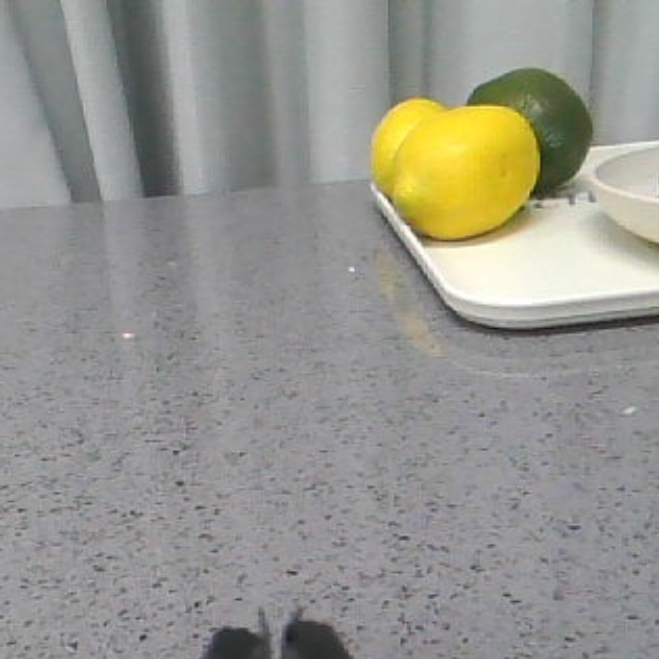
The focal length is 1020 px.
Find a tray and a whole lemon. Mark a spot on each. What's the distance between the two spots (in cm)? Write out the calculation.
Tray: pixel (559, 265), depth ≈ 47.5 cm
Whole lemon: pixel (466, 165), depth ≈ 49.2 cm
Offset across the image ≈ 6.5 cm
Depth offset = 49.2 − 47.5 = 1.7 cm
Distance = √(offset across the image² + depth offset²) = √(6.5² + 1.7²) = 6.7 cm
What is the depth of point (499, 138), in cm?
50.0
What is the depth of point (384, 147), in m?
0.574
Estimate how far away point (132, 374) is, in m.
0.406
